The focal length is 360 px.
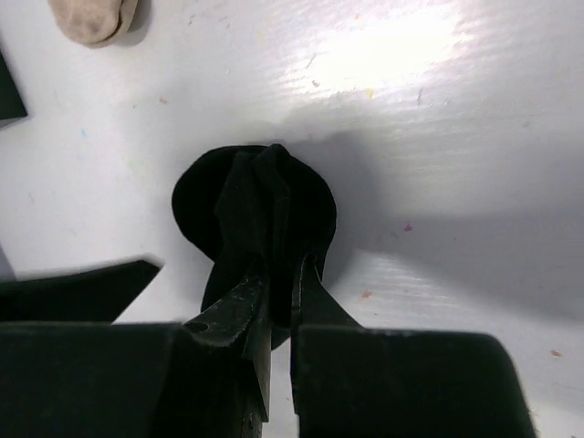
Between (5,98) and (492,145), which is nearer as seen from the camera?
(492,145)

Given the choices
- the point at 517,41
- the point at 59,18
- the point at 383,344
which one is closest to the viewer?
the point at 383,344

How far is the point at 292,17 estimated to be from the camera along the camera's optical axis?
13.5 cm

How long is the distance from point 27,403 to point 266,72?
14.4 centimetres

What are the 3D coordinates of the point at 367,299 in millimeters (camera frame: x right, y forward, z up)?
(32, 167, -38)

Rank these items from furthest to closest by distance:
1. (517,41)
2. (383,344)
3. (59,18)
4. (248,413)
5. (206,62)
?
(59,18) → (206,62) → (517,41) → (248,413) → (383,344)

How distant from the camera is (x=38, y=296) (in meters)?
0.180

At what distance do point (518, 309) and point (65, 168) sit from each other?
1.099 ft

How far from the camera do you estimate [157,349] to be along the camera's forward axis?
32mm

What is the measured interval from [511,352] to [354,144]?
0.329 ft

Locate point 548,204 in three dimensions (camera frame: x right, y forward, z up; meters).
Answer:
(0.078, 0.111, 0.004)

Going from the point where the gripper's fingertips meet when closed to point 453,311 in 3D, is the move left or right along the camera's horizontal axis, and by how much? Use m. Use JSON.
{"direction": "right", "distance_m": 0.067}

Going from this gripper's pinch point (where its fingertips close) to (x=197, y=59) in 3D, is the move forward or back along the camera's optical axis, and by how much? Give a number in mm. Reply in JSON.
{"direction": "forward", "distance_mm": 21}

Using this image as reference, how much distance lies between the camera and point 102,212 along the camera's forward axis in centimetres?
29.0

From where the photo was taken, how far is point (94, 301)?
0.648 feet

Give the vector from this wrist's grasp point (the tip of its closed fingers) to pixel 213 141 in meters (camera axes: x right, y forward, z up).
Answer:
(-0.039, 0.037, 0.058)

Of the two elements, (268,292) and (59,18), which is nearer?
(268,292)

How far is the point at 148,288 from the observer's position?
29.5 cm

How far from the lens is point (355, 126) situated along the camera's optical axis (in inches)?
5.42

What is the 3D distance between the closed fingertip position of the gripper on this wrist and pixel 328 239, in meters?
0.022

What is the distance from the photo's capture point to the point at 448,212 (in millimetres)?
130

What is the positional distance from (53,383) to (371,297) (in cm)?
14.6

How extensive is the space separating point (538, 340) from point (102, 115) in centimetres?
26.7

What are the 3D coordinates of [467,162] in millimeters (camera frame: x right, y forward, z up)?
(57, 120, 18)

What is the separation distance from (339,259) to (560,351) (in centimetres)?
8.9

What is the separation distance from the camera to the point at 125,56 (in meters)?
0.200

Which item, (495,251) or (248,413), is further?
(495,251)
